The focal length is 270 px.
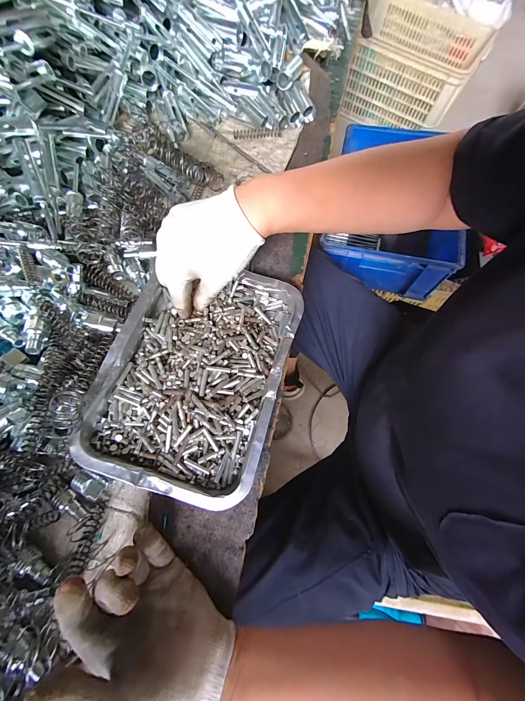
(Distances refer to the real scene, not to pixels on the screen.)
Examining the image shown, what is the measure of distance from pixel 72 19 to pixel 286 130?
31.4 centimetres

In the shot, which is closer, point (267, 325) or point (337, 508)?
point (267, 325)

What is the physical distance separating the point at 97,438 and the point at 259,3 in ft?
2.180

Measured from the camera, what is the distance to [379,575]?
35.5 cm

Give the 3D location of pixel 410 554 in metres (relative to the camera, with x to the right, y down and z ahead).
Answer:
(0.185, 0.255, 0.337)

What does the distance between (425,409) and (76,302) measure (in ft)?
1.255

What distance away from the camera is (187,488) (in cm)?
25.6

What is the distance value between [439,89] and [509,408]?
1508 mm

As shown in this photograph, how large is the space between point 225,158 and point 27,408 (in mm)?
421

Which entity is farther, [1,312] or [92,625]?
[1,312]

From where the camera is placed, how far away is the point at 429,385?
246 millimetres

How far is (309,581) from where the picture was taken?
34.0 cm

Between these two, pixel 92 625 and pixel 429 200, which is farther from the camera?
pixel 429 200

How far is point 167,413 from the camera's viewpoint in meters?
0.278

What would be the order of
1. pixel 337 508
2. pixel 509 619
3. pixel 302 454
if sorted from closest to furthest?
pixel 509 619, pixel 337 508, pixel 302 454

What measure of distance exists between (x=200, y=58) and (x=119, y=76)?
5.22 inches

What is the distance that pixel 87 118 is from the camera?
421 millimetres

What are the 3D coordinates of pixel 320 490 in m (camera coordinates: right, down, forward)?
(0.091, 0.218, 0.423)

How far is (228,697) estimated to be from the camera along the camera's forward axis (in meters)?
0.202

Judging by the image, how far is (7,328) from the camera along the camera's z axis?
28.5cm

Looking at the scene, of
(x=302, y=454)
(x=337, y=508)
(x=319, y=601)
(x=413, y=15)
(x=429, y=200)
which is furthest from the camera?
(x=413, y=15)

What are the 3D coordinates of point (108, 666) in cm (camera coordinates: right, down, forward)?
(-11.1, 22.7, 19.4)

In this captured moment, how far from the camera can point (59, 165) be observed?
1.269 ft
